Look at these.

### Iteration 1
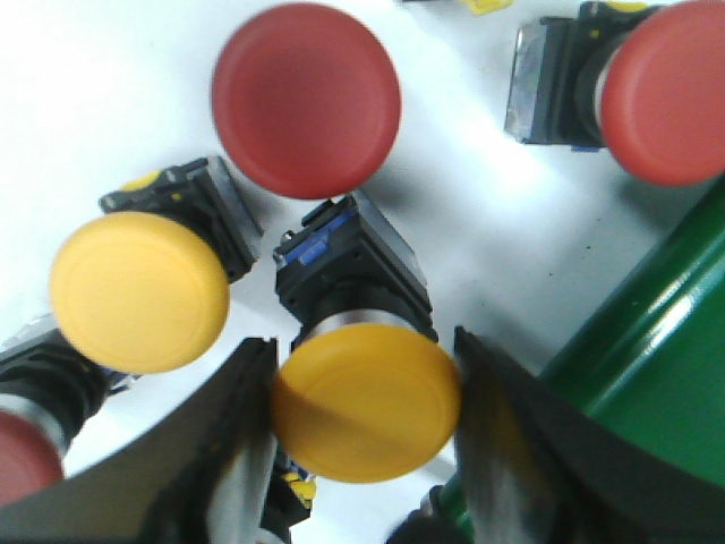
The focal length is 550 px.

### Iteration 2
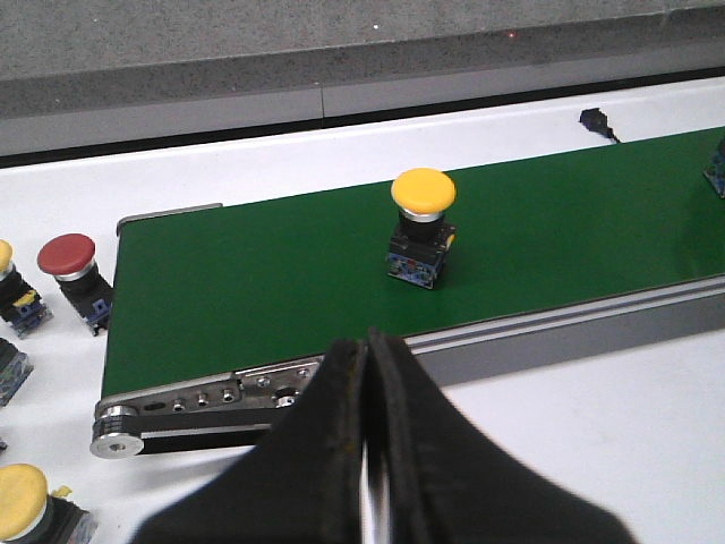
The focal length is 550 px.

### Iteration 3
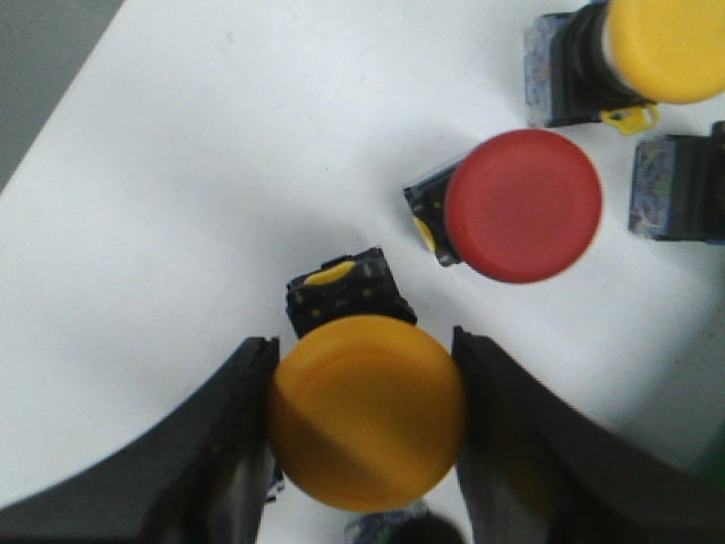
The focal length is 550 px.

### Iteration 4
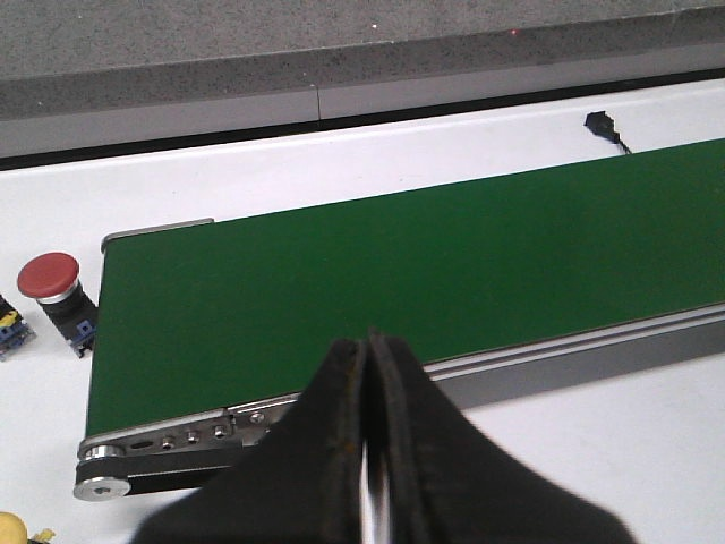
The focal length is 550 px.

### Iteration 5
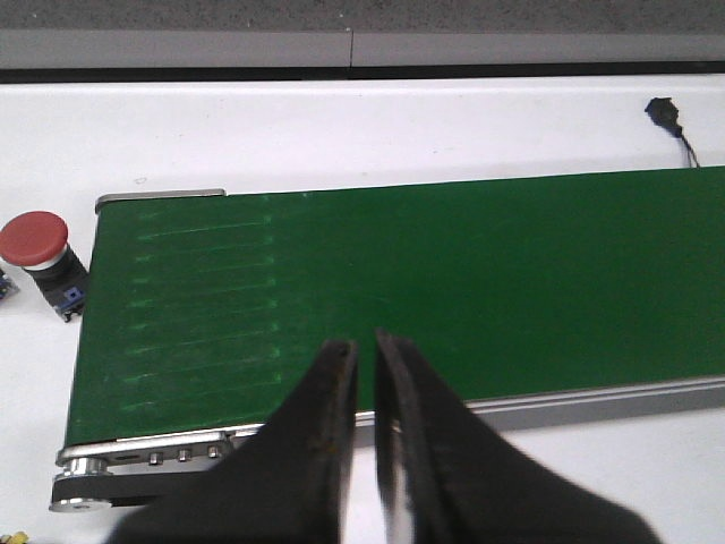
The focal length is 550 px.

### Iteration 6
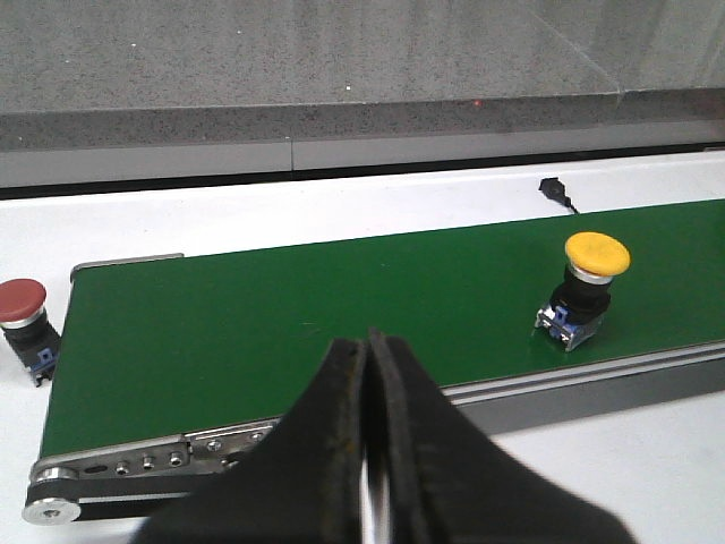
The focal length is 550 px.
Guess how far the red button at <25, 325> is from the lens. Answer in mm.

Approximately 376 millimetres

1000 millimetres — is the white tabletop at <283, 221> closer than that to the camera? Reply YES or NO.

YES

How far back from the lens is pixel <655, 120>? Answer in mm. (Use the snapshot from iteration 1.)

Approximately 118 millimetres

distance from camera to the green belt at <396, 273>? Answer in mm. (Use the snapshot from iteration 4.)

Approximately 377 millimetres

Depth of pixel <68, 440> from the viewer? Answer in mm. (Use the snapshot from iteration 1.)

Approximately 157 millimetres

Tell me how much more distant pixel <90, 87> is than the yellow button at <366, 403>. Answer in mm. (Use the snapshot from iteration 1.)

Approximately 69 millimetres

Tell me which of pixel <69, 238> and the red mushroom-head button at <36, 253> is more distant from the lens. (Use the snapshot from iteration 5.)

Pixel <69, 238>

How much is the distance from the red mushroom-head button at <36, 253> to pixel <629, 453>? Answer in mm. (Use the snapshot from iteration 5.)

Approximately 381 millimetres

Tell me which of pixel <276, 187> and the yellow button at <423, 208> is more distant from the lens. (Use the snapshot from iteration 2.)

Pixel <276, 187>

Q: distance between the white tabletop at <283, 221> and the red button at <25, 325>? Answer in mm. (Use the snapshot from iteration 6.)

Approximately 252 millimetres

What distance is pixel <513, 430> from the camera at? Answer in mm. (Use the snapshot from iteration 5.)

Approximately 355 millimetres

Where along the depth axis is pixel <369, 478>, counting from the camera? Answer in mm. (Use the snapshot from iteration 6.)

Approximately 111 millimetres

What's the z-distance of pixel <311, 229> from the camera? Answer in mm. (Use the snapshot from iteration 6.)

Approximately 560 millimetres

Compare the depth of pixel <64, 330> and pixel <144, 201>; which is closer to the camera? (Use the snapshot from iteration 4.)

Pixel <64, 330>

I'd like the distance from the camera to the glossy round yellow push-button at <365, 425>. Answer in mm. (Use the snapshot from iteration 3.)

Approximately 106 millimetres

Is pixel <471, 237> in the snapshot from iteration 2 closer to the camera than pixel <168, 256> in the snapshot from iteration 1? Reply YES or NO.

NO

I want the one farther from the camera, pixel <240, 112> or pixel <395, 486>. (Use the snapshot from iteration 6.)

Pixel <240, 112>

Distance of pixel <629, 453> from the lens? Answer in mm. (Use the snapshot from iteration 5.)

Approximately 357 millimetres

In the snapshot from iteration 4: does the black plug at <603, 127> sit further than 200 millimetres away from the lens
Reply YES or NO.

YES

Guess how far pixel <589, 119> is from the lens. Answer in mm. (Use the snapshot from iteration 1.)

Approximately 137 millimetres

